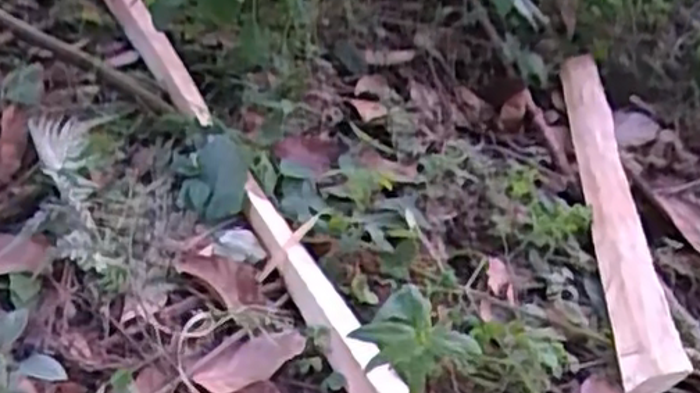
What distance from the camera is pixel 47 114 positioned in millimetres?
932

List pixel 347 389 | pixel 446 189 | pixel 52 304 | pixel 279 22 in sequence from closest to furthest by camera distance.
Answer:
1. pixel 347 389
2. pixel 52 304
3. pixel 446 189
4. pixel 279 22

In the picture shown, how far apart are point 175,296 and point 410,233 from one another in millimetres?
224

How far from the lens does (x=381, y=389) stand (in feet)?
2.238

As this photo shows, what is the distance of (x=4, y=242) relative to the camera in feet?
2.645

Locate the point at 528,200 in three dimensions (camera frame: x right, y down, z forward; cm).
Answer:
(19.5, 0.4, 95.8)

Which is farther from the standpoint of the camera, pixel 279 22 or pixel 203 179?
pixel 279 22

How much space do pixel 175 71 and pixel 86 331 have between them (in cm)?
39.7

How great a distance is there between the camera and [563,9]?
50.01 inches

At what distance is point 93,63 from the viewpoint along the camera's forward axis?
0.986 metres

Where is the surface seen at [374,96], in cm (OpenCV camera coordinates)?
(3.0, -12.7, 109.4)

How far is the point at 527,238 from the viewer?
35.03 inches

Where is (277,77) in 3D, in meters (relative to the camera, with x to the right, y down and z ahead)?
(-0.089, -0.145, 1.042)

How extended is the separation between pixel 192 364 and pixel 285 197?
203 millimetres

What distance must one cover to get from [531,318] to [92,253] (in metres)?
0.394

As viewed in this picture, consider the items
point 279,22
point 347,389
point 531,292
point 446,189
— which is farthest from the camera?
point 279,22

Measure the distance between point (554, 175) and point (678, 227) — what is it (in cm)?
14.3

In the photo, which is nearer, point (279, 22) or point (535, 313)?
point (535, 313)

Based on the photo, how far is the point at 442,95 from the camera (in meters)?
1.167

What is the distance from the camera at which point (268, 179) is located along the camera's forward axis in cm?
88.3

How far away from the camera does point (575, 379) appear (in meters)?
0.766

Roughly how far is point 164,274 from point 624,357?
0.407 meters
